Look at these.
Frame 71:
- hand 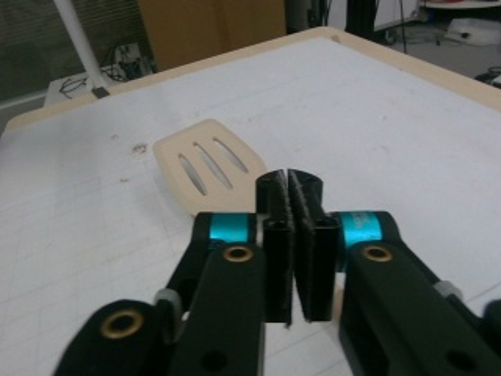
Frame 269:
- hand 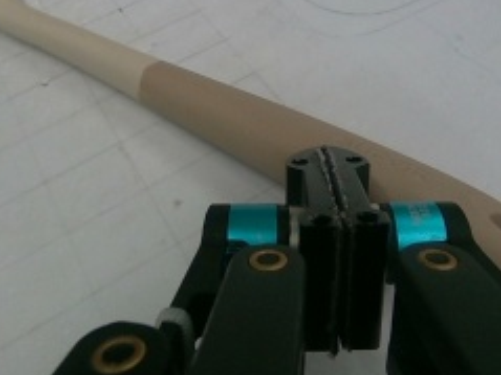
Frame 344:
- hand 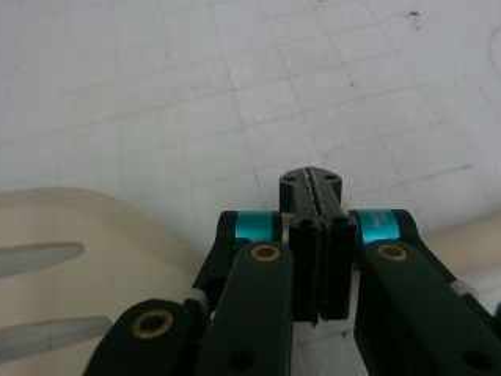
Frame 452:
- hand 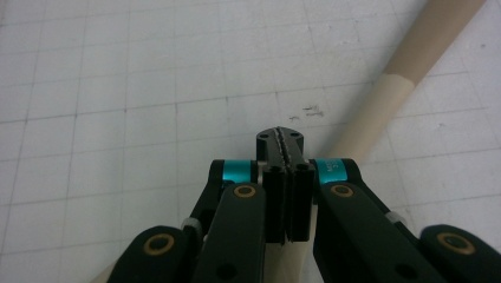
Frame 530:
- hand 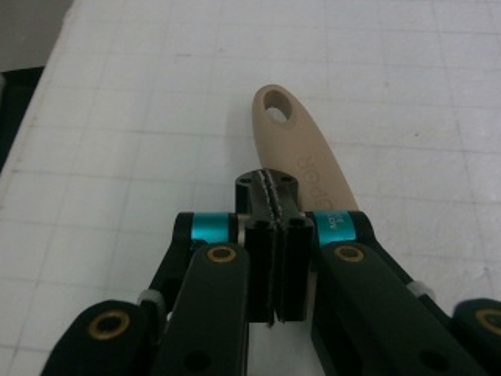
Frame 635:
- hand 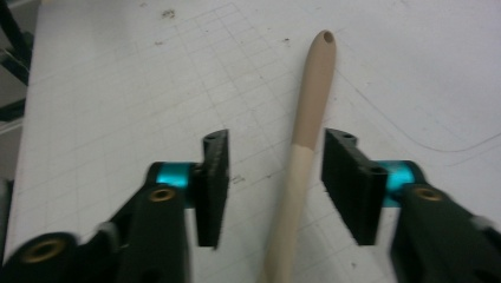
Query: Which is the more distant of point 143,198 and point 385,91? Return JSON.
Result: {"answer": "point 385,91"}
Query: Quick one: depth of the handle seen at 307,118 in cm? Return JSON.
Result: {"answer_cm": 17.4}
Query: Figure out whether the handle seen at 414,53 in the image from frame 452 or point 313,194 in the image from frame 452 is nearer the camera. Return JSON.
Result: {"answer": "point 313,194 in the image from frame 452"}
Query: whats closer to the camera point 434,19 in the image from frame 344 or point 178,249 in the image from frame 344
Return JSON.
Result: {"answer": "point 178,249 in the image from frame 344"}
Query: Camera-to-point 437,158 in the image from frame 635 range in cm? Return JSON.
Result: {"answer_cm": 15.5}
